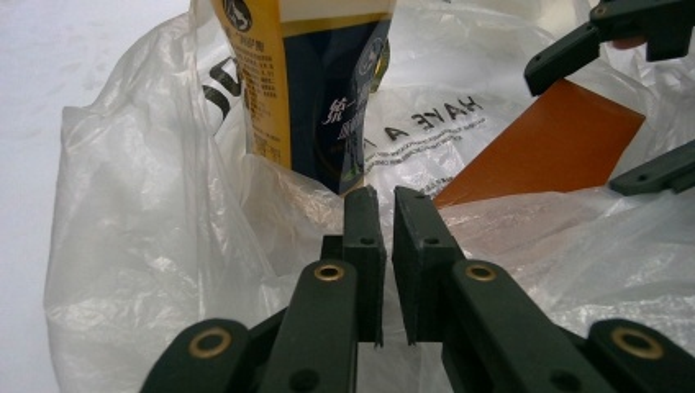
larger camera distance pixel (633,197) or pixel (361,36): pixel (633,197)
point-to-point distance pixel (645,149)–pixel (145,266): 28.5 cm
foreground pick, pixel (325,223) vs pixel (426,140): pixel (325,223)
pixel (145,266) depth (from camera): 15.3 cm
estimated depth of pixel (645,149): 21.8 cm
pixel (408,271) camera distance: 8.4 cm
